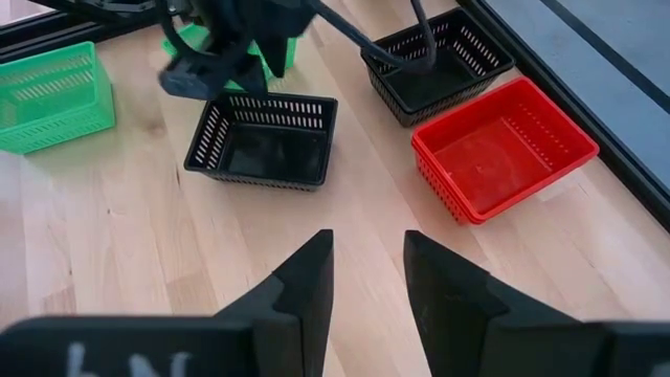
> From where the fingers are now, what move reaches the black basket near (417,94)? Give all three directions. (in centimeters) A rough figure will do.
right by 10, up by 1, forward by 37
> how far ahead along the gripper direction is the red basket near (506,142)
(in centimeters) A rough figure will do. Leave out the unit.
31
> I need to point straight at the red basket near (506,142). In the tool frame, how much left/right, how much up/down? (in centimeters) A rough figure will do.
right by 20, down by 4
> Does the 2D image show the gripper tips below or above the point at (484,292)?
above
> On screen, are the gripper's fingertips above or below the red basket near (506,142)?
below
